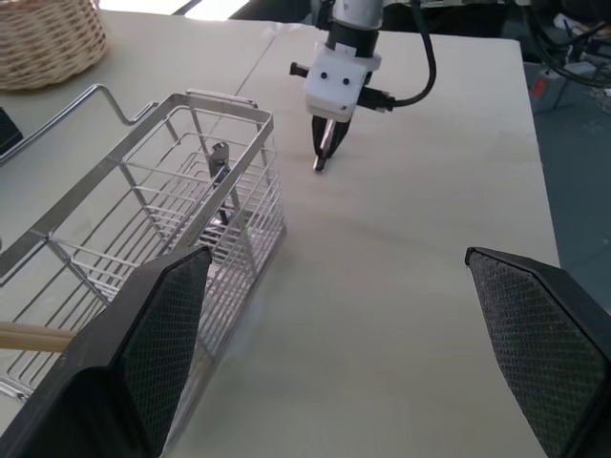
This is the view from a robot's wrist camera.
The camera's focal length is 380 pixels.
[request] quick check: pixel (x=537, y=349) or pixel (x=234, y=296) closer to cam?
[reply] Pixel (x=537, y=349).
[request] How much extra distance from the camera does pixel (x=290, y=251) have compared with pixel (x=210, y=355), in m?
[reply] 0.065 metres.
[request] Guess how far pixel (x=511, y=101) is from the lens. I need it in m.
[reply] 0.475 metres.
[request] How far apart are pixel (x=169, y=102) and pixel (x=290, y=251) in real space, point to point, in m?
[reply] 0.156 metres.
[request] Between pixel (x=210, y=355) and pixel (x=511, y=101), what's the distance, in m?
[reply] 0.464 metres.
